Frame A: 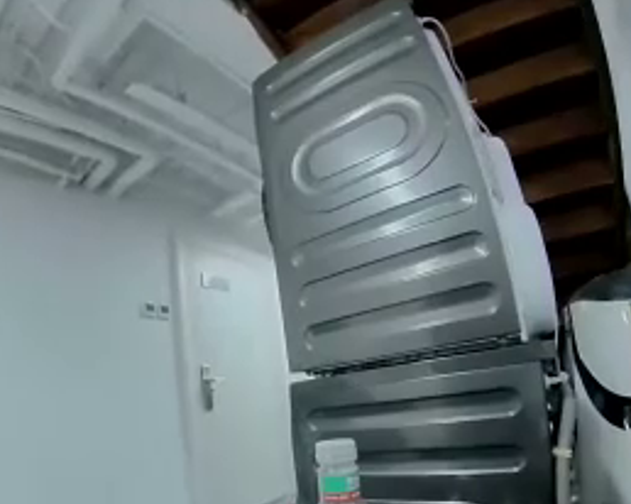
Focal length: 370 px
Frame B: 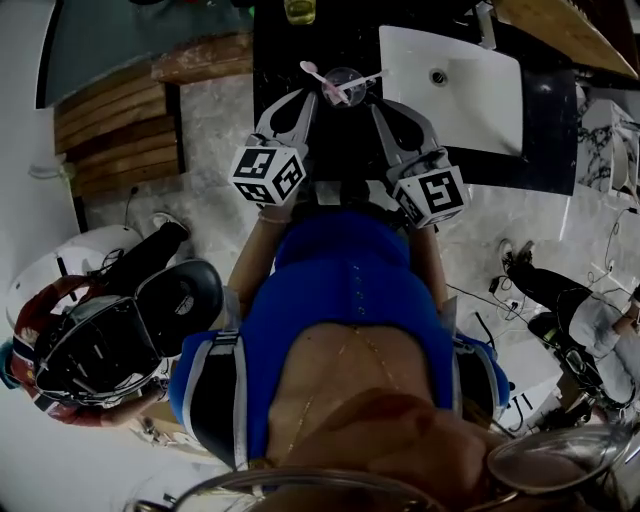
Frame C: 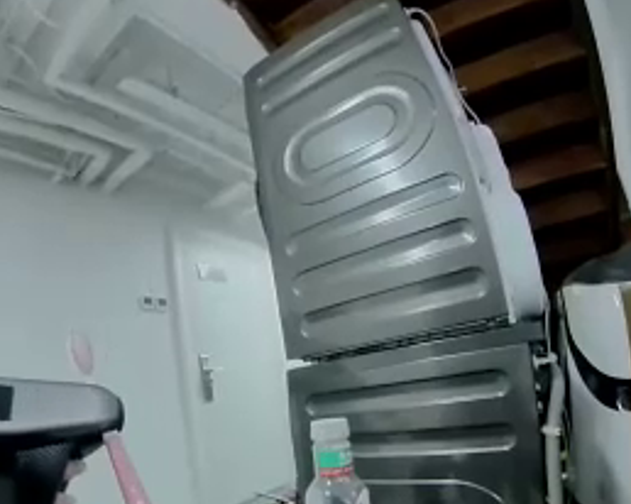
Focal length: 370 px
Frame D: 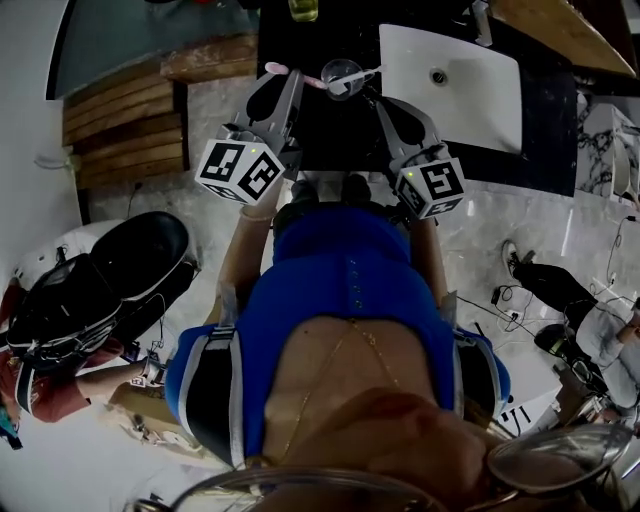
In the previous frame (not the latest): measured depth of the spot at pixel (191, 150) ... 7.8 feet
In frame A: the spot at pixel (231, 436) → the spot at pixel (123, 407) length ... 2.8 feet
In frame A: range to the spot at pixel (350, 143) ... 2.8 feet
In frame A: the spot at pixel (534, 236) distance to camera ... 2.2 feet
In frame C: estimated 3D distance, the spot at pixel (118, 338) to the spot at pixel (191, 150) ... 4.2 feet
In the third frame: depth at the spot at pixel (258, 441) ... 8.2 feet
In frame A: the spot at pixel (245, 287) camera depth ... 9.9 feet
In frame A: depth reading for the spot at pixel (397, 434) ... 2.0 feet
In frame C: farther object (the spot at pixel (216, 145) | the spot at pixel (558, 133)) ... The spot at pixel (216, 145)
